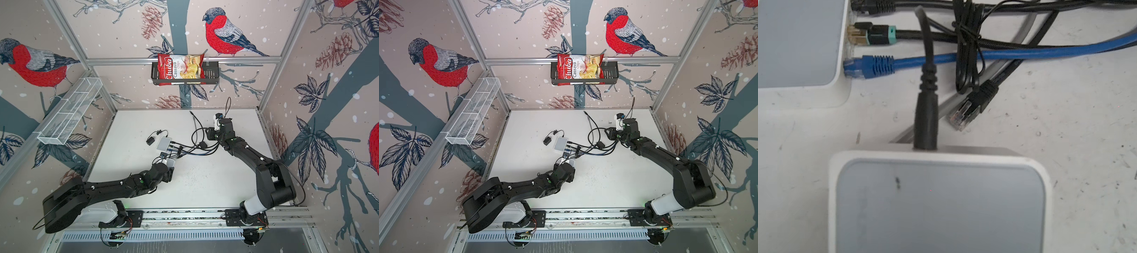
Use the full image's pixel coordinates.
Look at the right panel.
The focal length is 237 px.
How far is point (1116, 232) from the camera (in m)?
0.144
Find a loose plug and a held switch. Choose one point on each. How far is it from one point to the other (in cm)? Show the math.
Loose plug: at (962, 114), depth ≈ 16.0 cm
Held switch: at (938, 243), depth ≈ 6.8 cm
Difference in the image plane ≈ 4.6 cm
Depth difference = 16.0 - 6.8 = 9.2 cm
Straight-line distance = √(difference in the image plane² + depth difference²) = √(4.6² + 9.2²) = 10.3 cm
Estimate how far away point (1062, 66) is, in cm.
19.0
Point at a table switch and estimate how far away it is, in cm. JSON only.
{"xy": [791, 34], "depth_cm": 16.8}
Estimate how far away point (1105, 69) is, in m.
0.189
